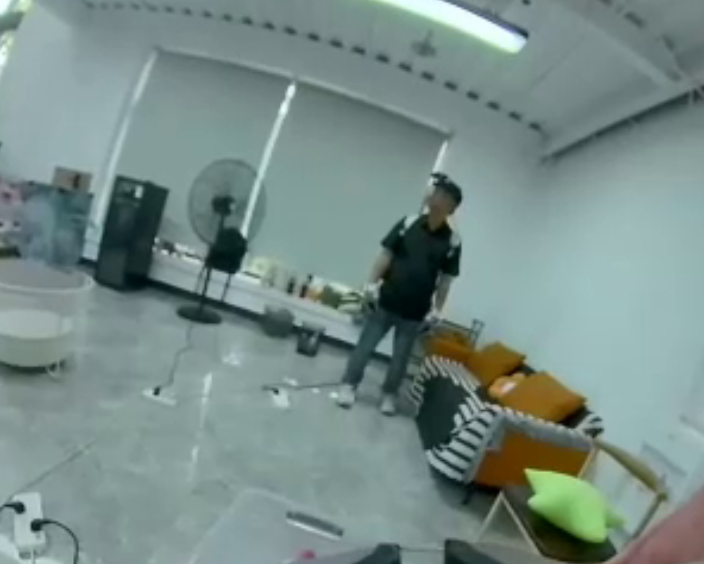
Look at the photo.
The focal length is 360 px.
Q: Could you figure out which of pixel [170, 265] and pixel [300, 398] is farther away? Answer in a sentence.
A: That's pixel [170, 265].
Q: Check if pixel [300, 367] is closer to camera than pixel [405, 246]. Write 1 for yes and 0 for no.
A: 0
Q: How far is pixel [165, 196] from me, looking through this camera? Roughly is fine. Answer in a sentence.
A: Its depth is about 3.6m.
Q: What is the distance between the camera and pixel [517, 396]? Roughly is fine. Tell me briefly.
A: Looks like 2.0m.
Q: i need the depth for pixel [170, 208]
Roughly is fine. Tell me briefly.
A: 4.0m.
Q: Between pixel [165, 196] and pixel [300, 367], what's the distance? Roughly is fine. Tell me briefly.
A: 2.3m
